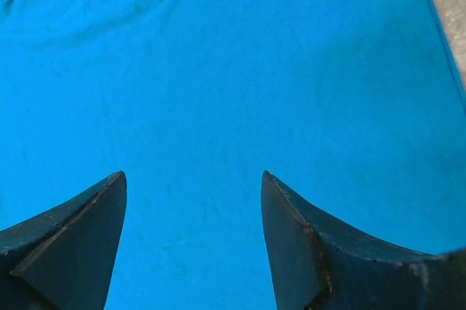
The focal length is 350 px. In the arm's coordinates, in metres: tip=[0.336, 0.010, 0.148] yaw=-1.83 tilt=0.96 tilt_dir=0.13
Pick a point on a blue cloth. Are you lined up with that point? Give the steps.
Blue cloth: at (192, 59)
Spot straight below the gripper: (284, 159)
Gap right in the picture ≈ -0.080 m
Gap up in the picture ≈ 0.084 m
Picture right, in the arm's axes = (cos(yaw), sin(yaw)) = (cos(-1.83), sin(-1.83)) = (-0.256, -0.967)
Picture up, in the arm's axes = (-sin(yaw), cos(yaw)) = (0.967, -0.256)
Move = gap right × picture right + gap up × picture up = -0.080 × (-0.256, -0.967) + 0.084 × (0.967, -0.256) = (0.102, 0.056) m
New position = tip + move = (0.336, 0.010) + (0.102, 0.056) = (0.438, 0.066) m
Length of the move = √(0.102² + 0.056²) = 0.116 m
Lined up (within 0.02 m)? 0.116 ≥ 0.02, so no
